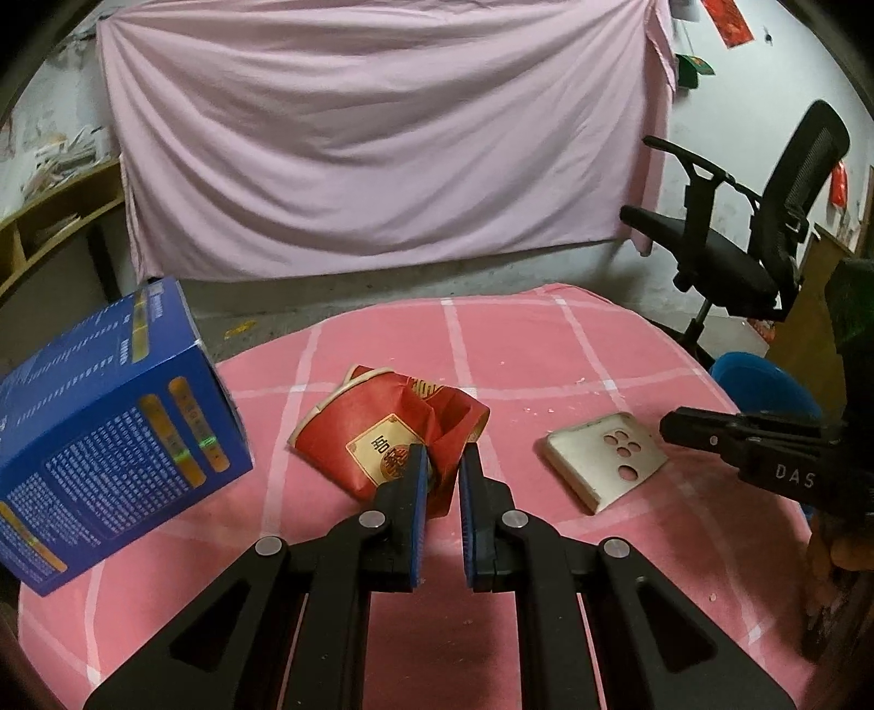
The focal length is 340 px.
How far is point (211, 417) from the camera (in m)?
0.115
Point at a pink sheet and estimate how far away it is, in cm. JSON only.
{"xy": [289, 136], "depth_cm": 66.0}
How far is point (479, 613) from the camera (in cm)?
9.9
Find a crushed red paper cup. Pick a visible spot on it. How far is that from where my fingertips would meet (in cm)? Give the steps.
Where the fingertips would meet: at (438, 456), depth: about 13.1 cm
Crushed red paper cup: at (359, 435), depth: about 13.6 cm
Forward = object depth - fingertip depth = 13.6 - 13.1 = 0.5 cm
Right of the fingertips: about -3.3 cm
Down from the fingertips: about -0.7 cm
Total distance = sqrt(forward^2 + right^2 + down^2) = sqrt(0.5^2 + (-3.3)^2 + (-0.7)^2) = 3.4 cm
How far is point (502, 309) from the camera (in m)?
0.271
